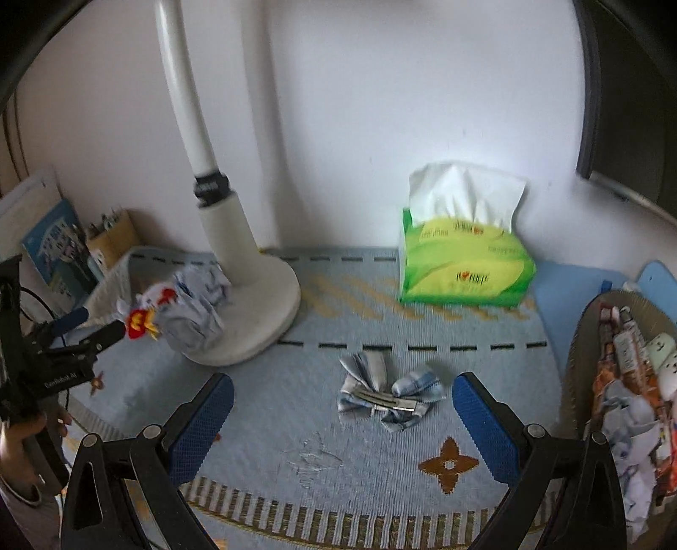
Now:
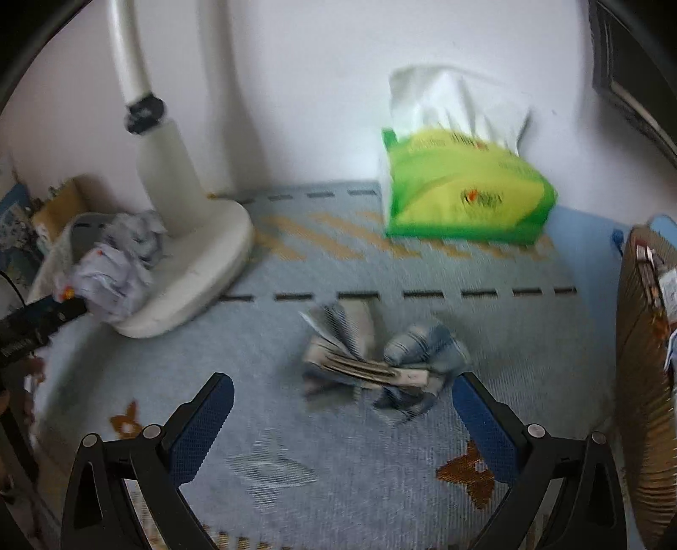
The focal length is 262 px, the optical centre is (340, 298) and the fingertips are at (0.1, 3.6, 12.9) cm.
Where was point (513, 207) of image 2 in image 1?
[498, 282]
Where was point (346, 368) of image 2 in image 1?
[366, 396]
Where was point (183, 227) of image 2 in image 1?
[242, 280]
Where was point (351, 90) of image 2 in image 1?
[380, 173]
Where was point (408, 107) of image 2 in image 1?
[422, 196]
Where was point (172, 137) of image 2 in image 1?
[236, 208]
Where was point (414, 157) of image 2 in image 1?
[423, 245]
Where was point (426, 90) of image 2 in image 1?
[438, 181]
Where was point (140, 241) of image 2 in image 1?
[210, 291]
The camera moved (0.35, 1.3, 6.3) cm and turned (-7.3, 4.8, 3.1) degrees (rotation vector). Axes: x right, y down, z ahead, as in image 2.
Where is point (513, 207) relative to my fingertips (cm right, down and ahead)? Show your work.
In image 1: (498, 282)
Lens distortion: too large to triangulate
Estimated depth ≈ 14.8 cm
Right of the camera ≈ 12.3 cm
Down from the camera ≈ -6.4 cm
From the fingertips = (right, down, depth) − fingertips = (12.3, -6.4, 14.8) − (0.1, 3.6, 12.9) = (12.2, -10.0, 1.9) cm
Between the fingers? no
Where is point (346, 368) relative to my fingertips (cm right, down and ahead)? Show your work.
In image 1: (366, 396)
Lens distortion: too large to triangulate
Estimated depth ≈ 10.5 cm
Right of the camera = (x − centre x) × depth ÷ focal length = (346 − 340) × 10.5 ÷ 262 = 0.2 cm
Down from the camera = (y − centre y) × depth ÷ focal length = (368 − 298) × 10.5 ÷ 262 = 2.8 cm
From the fingertips = (right, down, depth) − fingertips = (0.2, 2.8, 10.5) − (0.1, 3.6, 12.9) = (0.1, -0.8, -2.4) cm
Between the fingers? maybe
